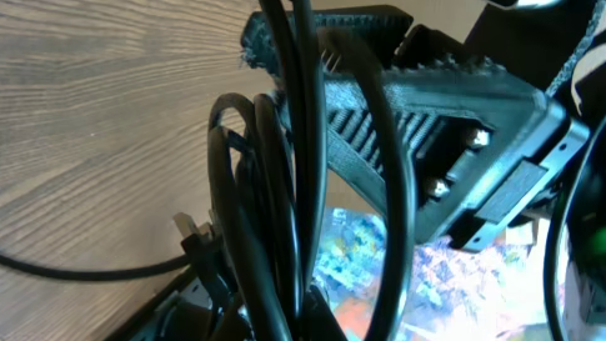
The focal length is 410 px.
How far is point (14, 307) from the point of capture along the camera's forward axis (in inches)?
12.71

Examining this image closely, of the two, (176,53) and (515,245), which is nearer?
(176,53)

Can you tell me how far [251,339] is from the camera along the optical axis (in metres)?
0.075

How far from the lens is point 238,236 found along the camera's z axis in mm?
79

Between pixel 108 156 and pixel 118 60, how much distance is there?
0.095m

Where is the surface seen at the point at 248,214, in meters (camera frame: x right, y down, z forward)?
(-0.011, 0.009, 0.083)

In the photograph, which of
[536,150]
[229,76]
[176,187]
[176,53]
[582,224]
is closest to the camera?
[536,150]

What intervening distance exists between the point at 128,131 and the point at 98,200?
77 millimetres

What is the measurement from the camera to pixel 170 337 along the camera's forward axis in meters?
0.468

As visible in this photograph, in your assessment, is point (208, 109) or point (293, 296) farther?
point (208, 109)

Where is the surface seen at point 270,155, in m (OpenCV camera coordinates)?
(-0.007, -0.003, 0.089)

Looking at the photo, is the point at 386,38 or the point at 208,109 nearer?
the point at 386,38

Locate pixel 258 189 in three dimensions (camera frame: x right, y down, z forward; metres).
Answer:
(-0.010, 0.004, 0.091)

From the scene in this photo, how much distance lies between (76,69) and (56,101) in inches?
1.37

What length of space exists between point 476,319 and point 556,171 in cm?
97.3

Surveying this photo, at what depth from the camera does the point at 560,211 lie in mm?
189

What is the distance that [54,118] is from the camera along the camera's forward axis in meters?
0.330

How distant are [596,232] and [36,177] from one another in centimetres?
38.4

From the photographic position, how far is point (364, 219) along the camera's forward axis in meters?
1.013

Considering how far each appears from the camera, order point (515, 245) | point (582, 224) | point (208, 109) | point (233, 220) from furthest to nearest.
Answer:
point (515, 245)
point (208, 109)
point (582, 224)
point (233, 220)

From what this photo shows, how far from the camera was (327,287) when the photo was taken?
3.631ft

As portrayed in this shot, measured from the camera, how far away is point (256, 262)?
0.077 m
